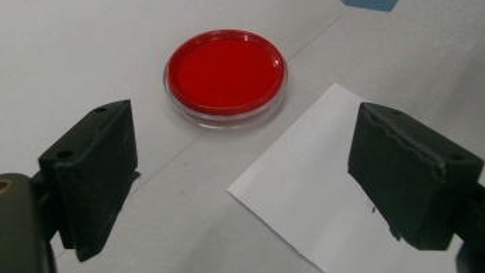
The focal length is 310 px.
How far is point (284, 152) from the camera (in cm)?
17.7
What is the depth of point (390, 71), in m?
0.210
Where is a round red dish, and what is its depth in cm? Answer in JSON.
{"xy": [227, 76], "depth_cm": 19.5}
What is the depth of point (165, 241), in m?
0.152
